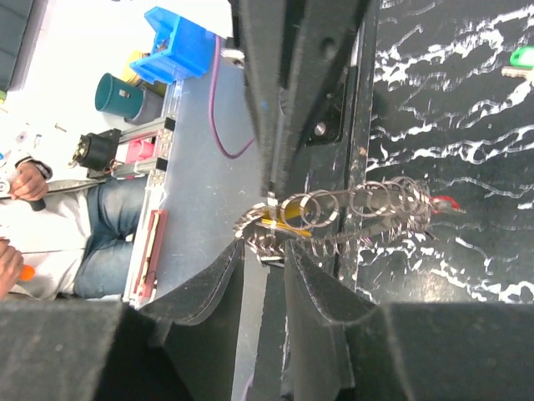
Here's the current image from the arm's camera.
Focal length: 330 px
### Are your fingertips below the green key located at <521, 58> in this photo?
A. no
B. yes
B

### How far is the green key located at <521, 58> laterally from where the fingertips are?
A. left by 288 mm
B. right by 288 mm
B

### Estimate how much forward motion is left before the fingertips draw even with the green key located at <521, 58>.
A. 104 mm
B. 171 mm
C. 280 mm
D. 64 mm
C

